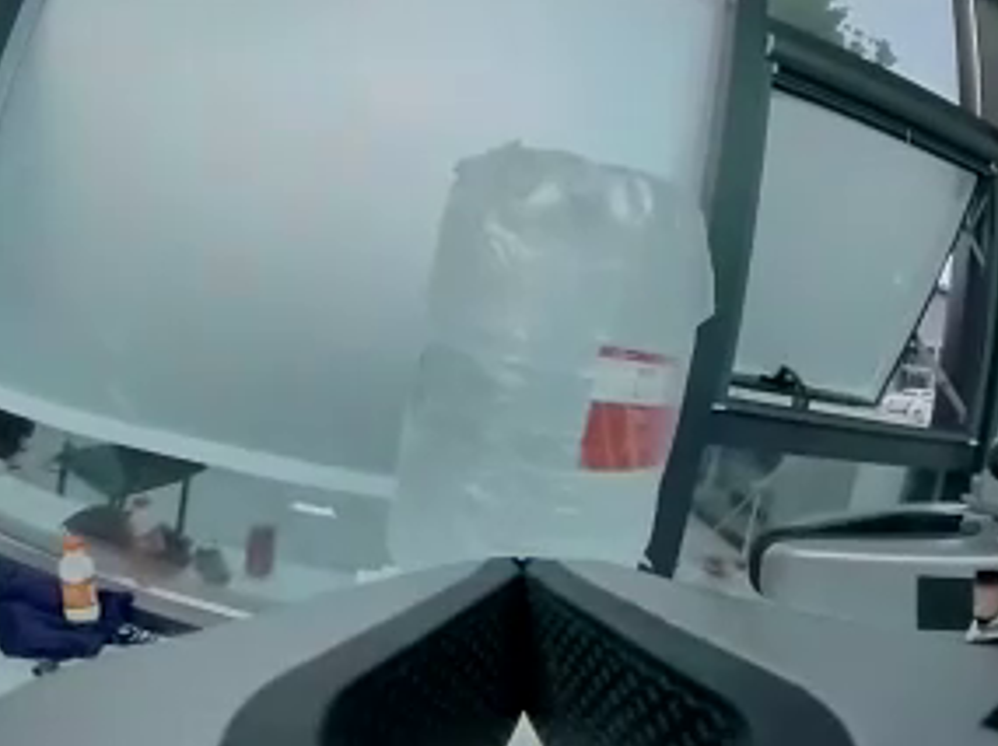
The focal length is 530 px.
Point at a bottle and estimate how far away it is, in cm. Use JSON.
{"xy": [555, 351], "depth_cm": 41.2}
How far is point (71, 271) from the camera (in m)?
0.93
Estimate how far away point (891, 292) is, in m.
1.26
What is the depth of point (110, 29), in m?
0.93
